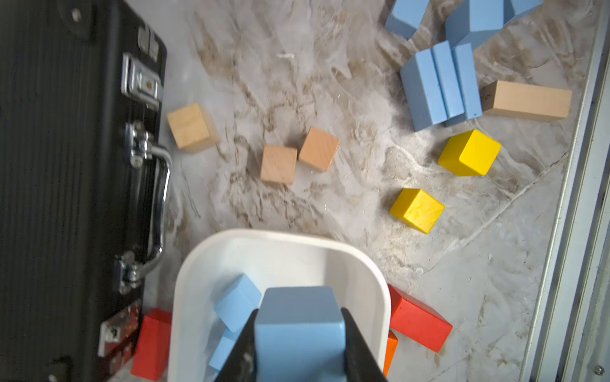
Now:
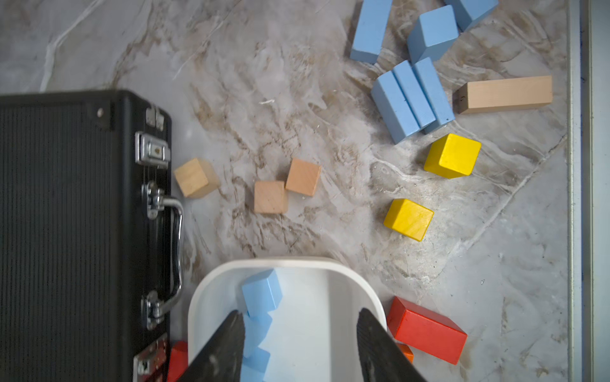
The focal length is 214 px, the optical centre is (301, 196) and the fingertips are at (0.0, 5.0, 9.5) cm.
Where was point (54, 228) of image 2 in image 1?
[0, 157]
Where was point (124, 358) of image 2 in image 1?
[90, 323]
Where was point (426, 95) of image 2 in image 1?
[460, 84]
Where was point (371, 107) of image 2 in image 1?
[397, 86]
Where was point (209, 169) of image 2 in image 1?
[209, 121]
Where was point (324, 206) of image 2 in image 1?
[332, 184]
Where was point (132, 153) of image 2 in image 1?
[118, 80]
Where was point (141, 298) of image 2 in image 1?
[115, 258]
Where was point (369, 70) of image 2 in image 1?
[402, 45]
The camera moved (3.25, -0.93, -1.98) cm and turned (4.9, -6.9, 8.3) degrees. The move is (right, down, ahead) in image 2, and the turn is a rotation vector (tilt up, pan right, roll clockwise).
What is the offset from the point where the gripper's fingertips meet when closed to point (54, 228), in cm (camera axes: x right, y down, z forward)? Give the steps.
In image 1: (0, 157)
Lens distortion: small, but non-square pixels can throw off triangulation
Depth: about 19.5 cm
Right of the camera: about -22.6 cm
Down from the camera: about 2.6 cm
From the fingertips = (right, down, depth) - fingertips = (-22.6, 2.6, 19.5) - (0.0, 5.0, 9.5) = (-22.6, -2.4, 10.0) cm
Between the fingers? no
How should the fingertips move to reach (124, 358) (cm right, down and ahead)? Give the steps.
In image 1: (90, 323)
Lens distortion: small
Without the rotation = (90, 323) rotated by (-4.9, 6.9, -8.3) degrees = (145, 361)
Parallax in x = 145 - 124 = 21 px
Pixels from centre = 145 - 301 = -156 px
Depth = (focal length * move right - pixels from centre * move ahead) / parallax = (214 * 3.25 - (-156) * (-1.98)) / 21 = (695.5 - 308.88) / 21 = 386.62 / 21 = 18.4 cm
Right of the camera: about -15.3 cm
Down from the camera: about 13.1 cm
From the fingertips = (right, down, depth) - fingertips = (-15.3, 13.1, 18.4) - (0.0, 5.0, 9.5) = (-15.3, 8.1, 8.9) cm
Between the fingers? no
